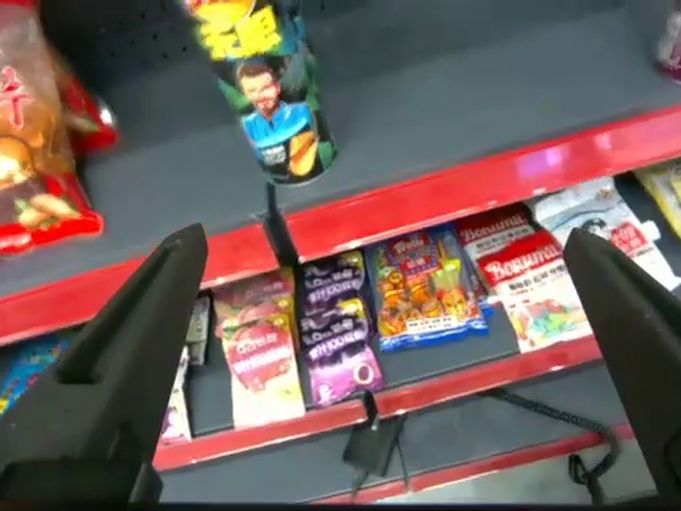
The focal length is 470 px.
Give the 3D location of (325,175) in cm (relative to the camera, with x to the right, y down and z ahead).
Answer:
(-1.2, -6.4, 37.9)

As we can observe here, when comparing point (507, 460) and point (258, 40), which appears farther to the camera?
point (507, 460)

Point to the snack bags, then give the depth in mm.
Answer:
(335, 318), 762 mm

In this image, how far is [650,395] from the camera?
3.49 inches

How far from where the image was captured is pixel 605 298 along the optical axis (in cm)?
10.6

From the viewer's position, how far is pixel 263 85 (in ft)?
1.020

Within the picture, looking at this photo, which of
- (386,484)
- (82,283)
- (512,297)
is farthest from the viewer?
(386,484)

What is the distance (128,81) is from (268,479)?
33.02 inches

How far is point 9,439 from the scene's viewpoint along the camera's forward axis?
0.223 ft

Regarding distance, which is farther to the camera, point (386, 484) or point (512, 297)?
point (386, 484)

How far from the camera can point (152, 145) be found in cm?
47.1

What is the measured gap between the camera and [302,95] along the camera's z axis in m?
0.329

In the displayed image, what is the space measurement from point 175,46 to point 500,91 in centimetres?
38.1

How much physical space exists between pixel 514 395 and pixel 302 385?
550 mm

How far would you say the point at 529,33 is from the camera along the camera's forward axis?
43.9 cm

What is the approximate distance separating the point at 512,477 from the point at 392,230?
0.882 m

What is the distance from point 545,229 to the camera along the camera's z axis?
29.04 inches

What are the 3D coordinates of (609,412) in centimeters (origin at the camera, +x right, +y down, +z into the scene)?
(57.7, 33.7, 97.1)
